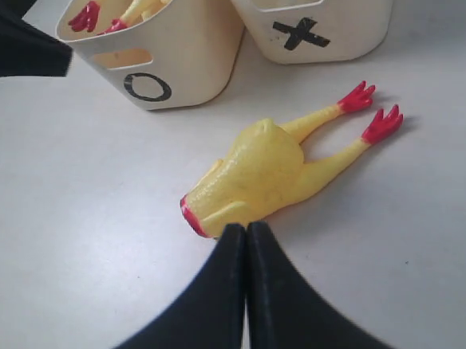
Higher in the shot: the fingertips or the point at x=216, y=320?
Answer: In the shot, the fingertips appear higher than the point at x=216, y=320.
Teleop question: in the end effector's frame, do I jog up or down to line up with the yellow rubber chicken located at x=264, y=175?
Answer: Move the gripper down.
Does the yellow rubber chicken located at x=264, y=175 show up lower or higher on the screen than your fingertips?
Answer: In the shot, the yellow rubber chicken located at x=264, y=175 appears higher than the fingertips.
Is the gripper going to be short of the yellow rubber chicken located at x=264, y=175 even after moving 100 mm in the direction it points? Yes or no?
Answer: Yes.
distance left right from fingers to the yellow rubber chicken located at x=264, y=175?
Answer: 0.8 in right, more or less.
